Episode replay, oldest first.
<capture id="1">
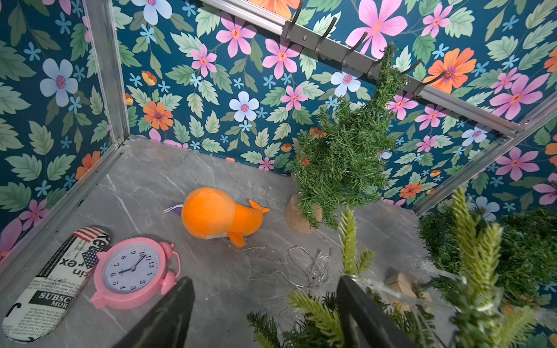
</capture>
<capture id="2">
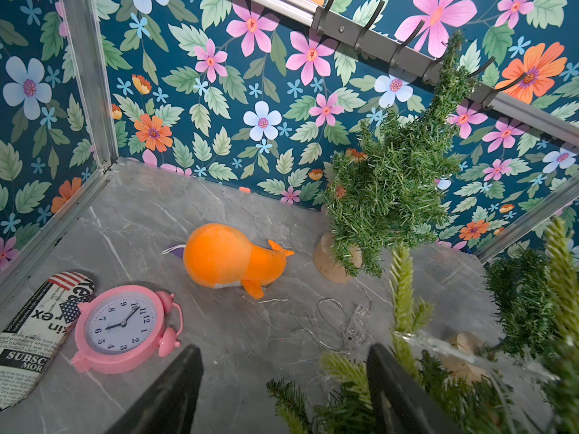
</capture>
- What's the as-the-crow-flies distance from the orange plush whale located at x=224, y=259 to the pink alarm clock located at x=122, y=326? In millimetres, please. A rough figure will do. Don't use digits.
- one hundred sixty millimetres
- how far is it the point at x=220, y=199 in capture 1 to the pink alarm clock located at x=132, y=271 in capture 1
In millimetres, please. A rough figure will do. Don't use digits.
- one hundred ninety-two millimetres
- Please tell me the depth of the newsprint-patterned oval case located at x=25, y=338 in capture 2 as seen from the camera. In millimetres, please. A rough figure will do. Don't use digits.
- two hundred ninety-four millimetres
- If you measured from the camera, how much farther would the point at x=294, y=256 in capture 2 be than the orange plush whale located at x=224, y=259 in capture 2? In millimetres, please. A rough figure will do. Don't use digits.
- one hundred sixty-five millimetres
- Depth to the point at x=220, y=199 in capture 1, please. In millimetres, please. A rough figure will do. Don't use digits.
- four hundred thirty millimetres
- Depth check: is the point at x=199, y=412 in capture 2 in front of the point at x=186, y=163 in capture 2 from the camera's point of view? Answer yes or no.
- yes
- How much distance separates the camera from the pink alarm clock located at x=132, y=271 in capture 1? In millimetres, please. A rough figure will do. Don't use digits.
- three hundred forty-two millimetres
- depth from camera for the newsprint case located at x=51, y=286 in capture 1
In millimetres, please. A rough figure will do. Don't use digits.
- two hundred ninety-three millimetres
